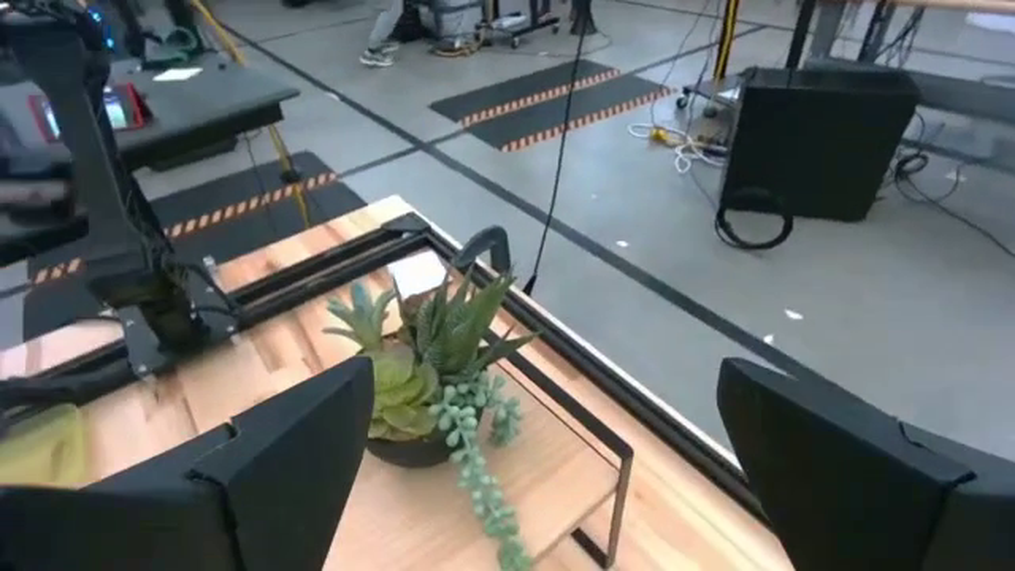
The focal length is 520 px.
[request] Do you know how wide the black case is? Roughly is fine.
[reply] 63 centimeters
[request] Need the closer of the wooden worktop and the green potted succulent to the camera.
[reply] the green potted succulent
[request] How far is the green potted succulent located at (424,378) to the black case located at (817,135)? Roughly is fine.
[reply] 225 centimeters
